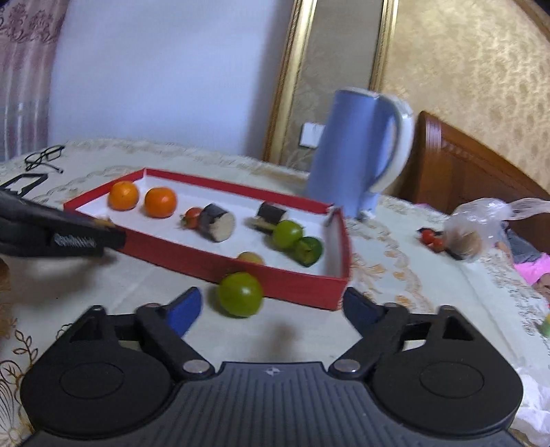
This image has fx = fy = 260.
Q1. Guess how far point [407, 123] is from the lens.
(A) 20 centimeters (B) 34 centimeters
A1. (B) 34 centimeters

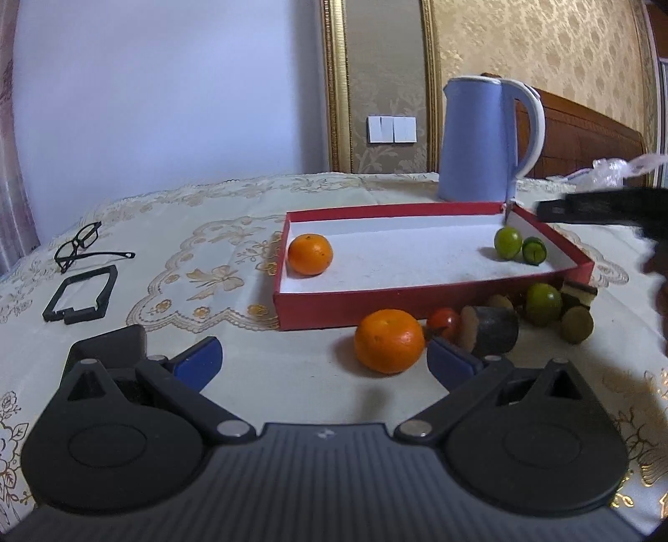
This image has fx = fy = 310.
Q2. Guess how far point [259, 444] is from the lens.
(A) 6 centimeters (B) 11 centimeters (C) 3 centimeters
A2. (A) 6 centimeters

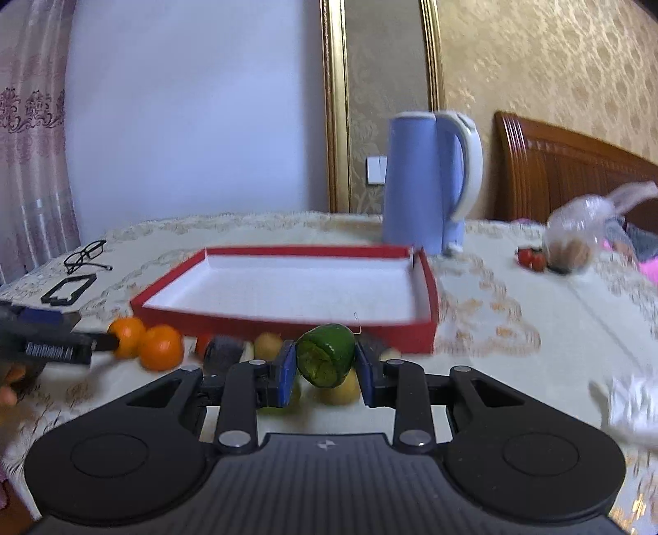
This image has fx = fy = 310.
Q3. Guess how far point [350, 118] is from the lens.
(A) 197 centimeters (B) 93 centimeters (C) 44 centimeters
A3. (B) 93 centimeters

